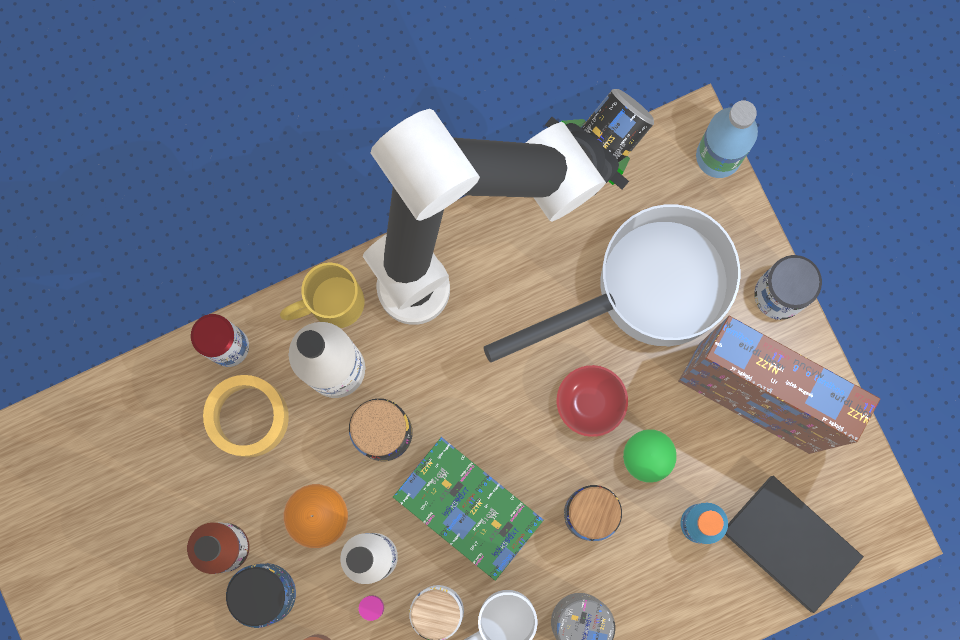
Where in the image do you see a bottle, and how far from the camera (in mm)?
(704,523), 2084 mm

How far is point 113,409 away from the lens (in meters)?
2.223

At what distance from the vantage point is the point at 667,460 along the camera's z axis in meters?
2.146

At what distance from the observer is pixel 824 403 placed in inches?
75.15

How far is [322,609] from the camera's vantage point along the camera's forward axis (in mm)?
2189

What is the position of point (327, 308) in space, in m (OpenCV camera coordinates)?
(-0.196, -0.015, 2.231)

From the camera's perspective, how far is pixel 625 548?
2.193m

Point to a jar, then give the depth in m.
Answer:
(380, 430), 2.103 m

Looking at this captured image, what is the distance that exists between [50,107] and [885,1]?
1.424 meters

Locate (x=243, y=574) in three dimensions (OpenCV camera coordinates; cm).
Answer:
(-28.6, 30.7, 209.2)

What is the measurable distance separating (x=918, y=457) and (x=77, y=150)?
1489 mm

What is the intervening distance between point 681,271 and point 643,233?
0.069m

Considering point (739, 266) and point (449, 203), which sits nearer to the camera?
point (449, 203)

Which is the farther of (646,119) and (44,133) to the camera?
(44,133)

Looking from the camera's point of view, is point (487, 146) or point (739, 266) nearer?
point (487, 146)

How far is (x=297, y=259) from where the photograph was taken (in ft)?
9.486

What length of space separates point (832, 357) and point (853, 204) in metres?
0.734

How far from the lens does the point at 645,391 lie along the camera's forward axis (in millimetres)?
2217

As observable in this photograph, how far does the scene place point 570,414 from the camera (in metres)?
2.205
